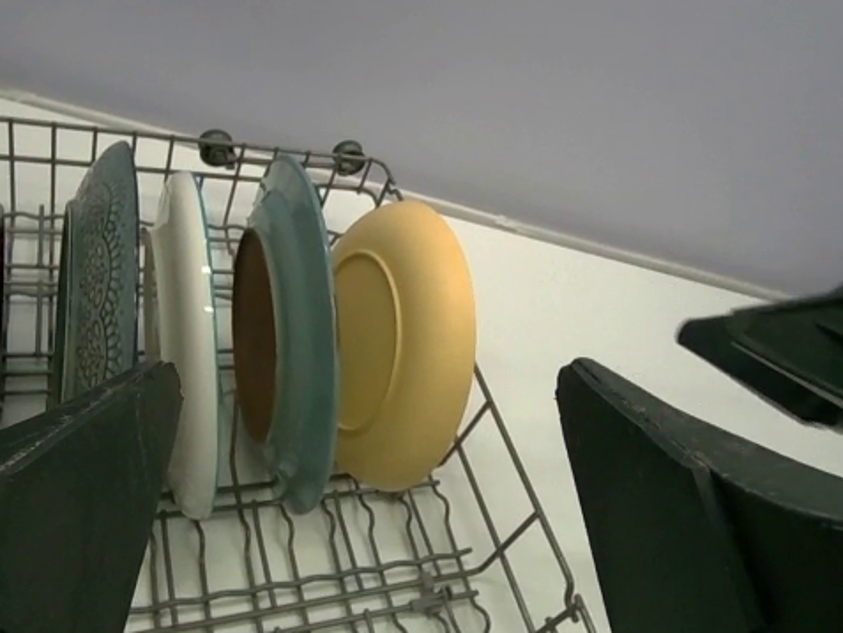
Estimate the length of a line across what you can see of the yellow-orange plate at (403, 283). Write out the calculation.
Physical size ≈ 17.6 cm
Edges: (402, 202), (407, 487)
Size in pixels = √((407 - 402)² + (487 - 202)²) = 285 px
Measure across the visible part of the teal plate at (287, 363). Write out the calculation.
Physical size ≈ 20.8 cm
Edges: (274, 160), (295, 511)
Size in pixels = √((295 - 274)² + (511 - 160)²) = 352 px
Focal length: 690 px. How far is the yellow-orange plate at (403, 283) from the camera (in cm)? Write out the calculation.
Distance = focal length · physical size / size in pixels = 690 · 17.6 / 285 = 42.6 cm
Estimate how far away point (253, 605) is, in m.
0.414
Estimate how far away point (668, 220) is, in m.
0.846
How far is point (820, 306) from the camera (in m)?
0.269
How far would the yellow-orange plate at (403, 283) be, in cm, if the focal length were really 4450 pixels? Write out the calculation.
Distance = focal length · physical size / size in pixels = 4450 · 17.6 / 285 = 274.8 cm
